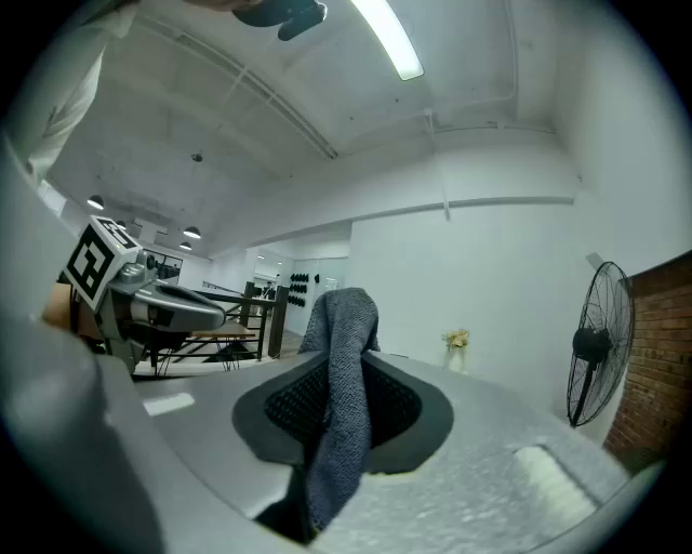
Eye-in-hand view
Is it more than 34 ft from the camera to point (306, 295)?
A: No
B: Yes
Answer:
A
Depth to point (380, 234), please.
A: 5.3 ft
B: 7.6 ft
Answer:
A
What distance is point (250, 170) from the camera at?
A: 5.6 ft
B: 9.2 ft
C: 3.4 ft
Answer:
B
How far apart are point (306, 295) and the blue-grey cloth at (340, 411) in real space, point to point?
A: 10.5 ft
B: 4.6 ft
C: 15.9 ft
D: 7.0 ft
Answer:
C
